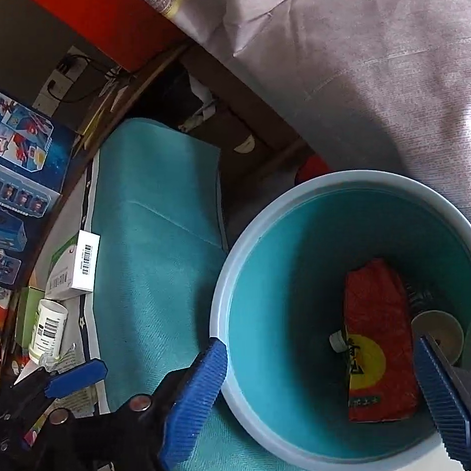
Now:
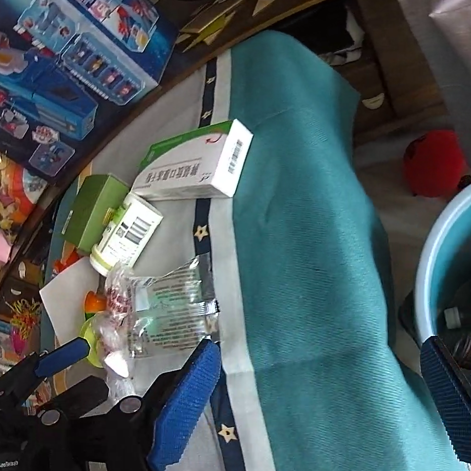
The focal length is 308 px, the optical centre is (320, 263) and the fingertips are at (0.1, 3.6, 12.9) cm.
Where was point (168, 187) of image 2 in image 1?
[59, 292]
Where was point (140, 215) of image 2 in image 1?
[48, 316]
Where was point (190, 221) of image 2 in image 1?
[78, 314]
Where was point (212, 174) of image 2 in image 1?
[72, 280]
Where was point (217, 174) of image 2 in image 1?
[74, 279]
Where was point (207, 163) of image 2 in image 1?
[69, 271]
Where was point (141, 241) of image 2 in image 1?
[56, 335]
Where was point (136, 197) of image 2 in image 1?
[46, 302]
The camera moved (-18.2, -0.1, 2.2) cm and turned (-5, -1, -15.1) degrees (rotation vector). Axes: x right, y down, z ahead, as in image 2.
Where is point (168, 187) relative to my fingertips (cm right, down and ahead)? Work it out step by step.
Match in image 1: (59, 292)
Lens distortion: too large to triangulate
Estimated depth ≈ 27.2 cm
Right of the camera ≈ -15.1 cm
Down from the camera ≈ -7.5 cm
Offset = (right, down, depth) − fingertips = (-15.1, -7.5, 27.2) − (0.1, 3.6, 12.9) = (-15.2, -11.1, 14.3) cm
Would the fingertips close on that exact spot? no
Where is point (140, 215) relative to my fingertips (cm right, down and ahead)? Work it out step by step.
Match in image 1: (48, 316)
Lens distortion: too large to triangulate
Estimated depth ≈ 27.5 cm
Right of the camera ≈ -18.5 cm
Down from the camera ≈ -4.9 cm
Offset = (right, down, depth) − fingertips = (-18.5, -4.9, 27.5) − (0.1, 3.6, 12.9) = (-18.6, -8.5, 14.6) cm
Would the fingertips close on that exact spot? no
